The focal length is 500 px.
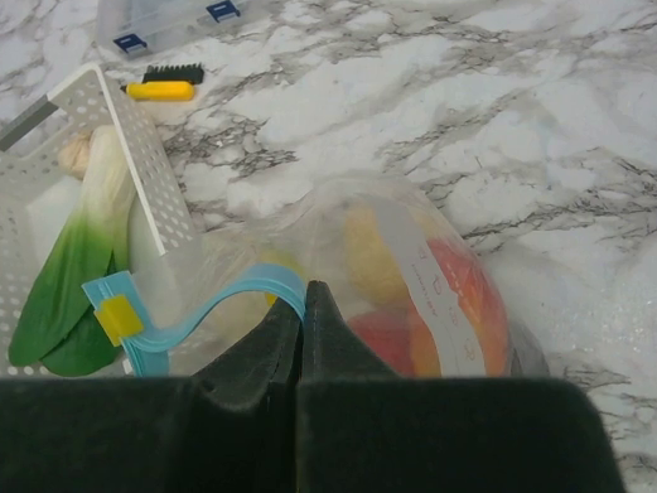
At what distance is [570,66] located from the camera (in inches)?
15.06

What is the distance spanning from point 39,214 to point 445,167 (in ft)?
1.485

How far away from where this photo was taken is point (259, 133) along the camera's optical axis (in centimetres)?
47.5

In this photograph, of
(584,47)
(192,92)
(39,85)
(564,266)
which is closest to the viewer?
(564,266)

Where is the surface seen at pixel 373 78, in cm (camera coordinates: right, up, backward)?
(4.1, 15.2, -44.4)

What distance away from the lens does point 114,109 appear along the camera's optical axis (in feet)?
1.428

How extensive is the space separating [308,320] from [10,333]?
46.5 cm

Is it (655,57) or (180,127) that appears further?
(180,127)

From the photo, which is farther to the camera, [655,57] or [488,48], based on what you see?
[488,48]

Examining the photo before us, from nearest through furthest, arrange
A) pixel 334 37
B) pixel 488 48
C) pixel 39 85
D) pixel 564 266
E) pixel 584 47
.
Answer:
1. pixel 564 266
2. pixel 584 47
3. pixel 488 48
4. pixel 334 37
5. pixel 39 85

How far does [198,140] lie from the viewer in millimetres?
500

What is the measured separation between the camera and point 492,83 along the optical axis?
40.2 centimetres

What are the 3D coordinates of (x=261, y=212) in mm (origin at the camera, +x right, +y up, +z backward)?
(-61, 31, -452)

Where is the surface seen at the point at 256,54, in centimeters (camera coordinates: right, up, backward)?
(-7.4, 19.7, -50.0)

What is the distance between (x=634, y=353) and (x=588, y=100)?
188 mm

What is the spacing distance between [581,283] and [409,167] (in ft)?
0.518

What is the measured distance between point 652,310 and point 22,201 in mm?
616

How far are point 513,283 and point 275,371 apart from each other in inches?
12.34

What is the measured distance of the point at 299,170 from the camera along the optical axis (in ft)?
1.471

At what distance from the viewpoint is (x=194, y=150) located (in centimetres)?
49.9

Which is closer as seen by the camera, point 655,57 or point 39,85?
point 655,57

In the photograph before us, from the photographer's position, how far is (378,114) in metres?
0.433

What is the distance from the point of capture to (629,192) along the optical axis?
1.138 feet
